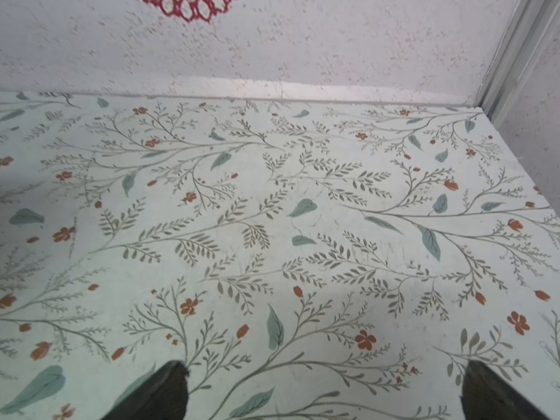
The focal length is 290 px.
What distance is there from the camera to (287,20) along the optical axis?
16.23 inches

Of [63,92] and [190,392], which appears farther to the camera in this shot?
[63,92]

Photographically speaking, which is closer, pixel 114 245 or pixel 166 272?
pixel 166 272

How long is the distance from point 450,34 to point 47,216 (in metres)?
0.54

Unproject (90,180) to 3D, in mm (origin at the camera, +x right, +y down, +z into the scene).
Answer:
(-197, -29, 340)

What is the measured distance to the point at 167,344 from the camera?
8.69 inches

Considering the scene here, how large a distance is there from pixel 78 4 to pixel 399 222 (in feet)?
1.60

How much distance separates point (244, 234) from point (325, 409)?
15.3 centimetres

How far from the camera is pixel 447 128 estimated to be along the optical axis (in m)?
0.37

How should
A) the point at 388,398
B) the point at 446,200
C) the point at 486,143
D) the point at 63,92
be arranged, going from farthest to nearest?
1. the point at 63,92
2. the point at 486,143
3. the point at 446,200
4. the point at 388,398

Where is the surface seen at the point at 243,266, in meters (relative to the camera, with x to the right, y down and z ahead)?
(-0.030, 0.046, 0.257)

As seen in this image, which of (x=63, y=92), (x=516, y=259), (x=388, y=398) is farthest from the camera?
(x=63, y=92)

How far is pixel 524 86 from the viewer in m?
0.35

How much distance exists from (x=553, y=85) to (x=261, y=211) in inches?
15.35

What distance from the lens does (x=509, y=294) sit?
0.716 feet

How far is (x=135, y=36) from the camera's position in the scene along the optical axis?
447 millimetres

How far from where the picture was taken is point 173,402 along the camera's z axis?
9.3cm

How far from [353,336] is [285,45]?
0.39m

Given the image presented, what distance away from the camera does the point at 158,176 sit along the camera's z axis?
0.34 metres

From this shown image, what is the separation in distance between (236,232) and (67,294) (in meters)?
0.14

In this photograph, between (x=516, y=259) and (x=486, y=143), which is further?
(x=486, y=143)

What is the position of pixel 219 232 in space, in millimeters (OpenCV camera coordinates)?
(-54, 20, 283)

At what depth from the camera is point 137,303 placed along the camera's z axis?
24.4cm
